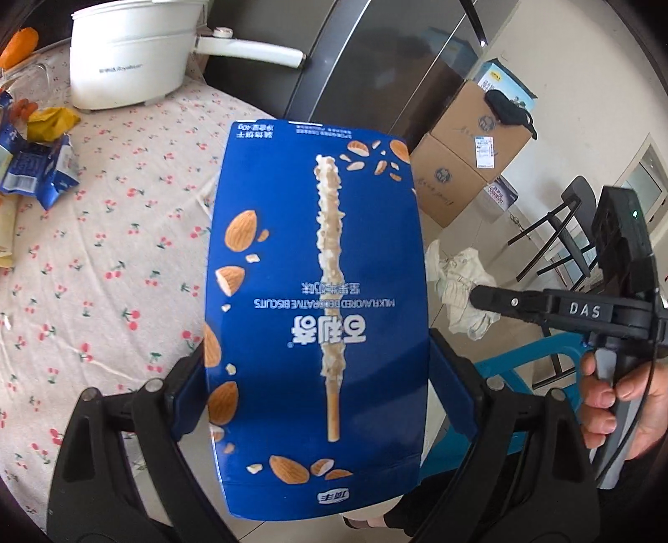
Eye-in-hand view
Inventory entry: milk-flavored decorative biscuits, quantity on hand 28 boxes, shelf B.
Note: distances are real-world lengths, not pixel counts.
Prompt: How far would I have to move to get from pixel column 488, row 83 to pixel column 184, row 155 in a straight line?
Response: 41.9 inches

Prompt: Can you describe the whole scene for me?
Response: A gripper holds a blue box of almond biscuit sticks, seen upside down, beside a table with a cherry-print cloth. A white pot with a long handle and some small wrapped packets sit on the table. On the right, a hand holds a black device, with cardboard boxes and a dark chair in the background.

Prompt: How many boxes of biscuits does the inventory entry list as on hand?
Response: The entry lists 28 boxes on hand.

Prompt: Note to self: check how much farther pixel column 505, row 220 is from the camera than pixel column 488, row 83.
Response: 39.8 inches

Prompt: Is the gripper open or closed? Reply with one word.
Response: Open

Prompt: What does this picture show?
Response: It shows a gripper holding an upside-down blue box of biscuit sticks next to a table covered with a cherry-patterned cloth.

Prompt: I'm trying to figure out if the blue almond biscuit-stick box at pixel column 317, row 300 or pixel column 489, row 196 is closer to the camera. Which?
Response: the blue almond biscuit-stick box at pixel column 317, row 300

Prompt: Compute the norm of the vector from the blue almond biscuit-stick box at pixel column 317, row 300 to the cherry-print tablecloth at pixel column 104, row 250.
Response: 6.8 inches

